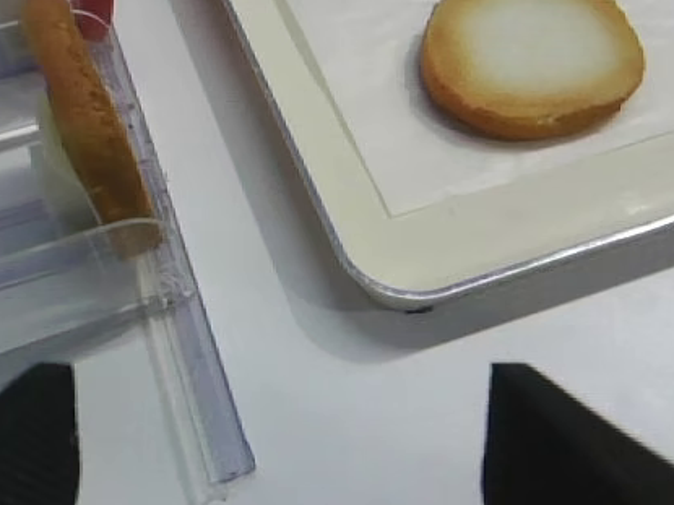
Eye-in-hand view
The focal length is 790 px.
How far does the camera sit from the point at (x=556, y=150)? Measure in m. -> 0.36 m
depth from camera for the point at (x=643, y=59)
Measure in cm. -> 36 cm
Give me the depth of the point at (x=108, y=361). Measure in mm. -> 299 mm
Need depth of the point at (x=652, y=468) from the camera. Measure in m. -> 0.09 m
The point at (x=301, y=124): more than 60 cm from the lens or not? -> no
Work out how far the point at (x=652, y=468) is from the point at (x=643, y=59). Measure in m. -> 0.31 m
